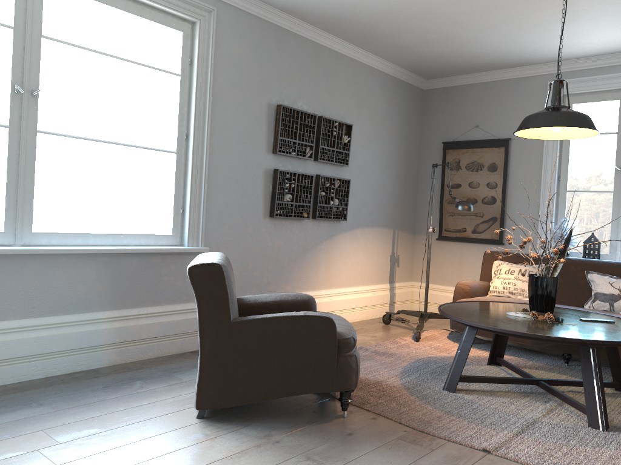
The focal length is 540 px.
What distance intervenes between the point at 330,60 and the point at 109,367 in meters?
3.31

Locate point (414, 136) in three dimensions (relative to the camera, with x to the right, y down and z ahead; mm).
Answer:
(1218, -1085, 6300)

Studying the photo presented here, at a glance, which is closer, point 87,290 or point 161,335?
point 87,290

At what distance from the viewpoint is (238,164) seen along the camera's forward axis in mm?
4290

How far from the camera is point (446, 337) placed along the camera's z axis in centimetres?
482

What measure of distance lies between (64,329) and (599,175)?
4.82 meters

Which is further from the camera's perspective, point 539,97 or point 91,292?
point 539,97

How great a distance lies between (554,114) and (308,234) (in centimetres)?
241

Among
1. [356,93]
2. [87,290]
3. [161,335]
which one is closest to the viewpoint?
[87,290]

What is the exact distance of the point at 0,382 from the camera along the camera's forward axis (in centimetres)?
302

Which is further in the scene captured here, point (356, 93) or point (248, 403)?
point (356, 93)

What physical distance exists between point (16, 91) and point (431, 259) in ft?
15.1

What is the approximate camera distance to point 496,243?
18.8 ft

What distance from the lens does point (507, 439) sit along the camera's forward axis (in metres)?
2.62

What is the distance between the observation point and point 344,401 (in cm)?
283

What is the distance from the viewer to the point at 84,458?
2.20 meters

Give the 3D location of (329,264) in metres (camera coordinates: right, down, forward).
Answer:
(0.19, 0.35, 5.24)

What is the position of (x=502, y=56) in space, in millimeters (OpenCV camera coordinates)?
(1880, -1697, 5267)

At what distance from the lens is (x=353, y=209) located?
5479 millimetres

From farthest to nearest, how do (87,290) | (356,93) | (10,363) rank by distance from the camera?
(356,93), (87,290), (10,363)

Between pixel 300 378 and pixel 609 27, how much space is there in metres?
3.85

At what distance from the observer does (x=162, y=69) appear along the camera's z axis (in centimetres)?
377

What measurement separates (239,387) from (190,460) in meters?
0.50
